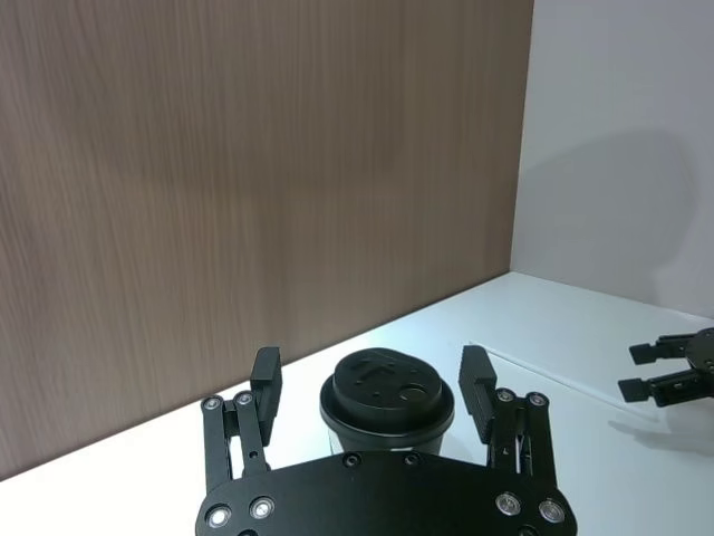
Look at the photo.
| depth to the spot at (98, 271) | 36.3cm. |
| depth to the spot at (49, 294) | 34.2cm. |
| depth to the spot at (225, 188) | 42.1cm. |
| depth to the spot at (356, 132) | 50.8cm. |
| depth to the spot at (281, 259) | 48.4cm. |
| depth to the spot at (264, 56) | 41.2cm. |
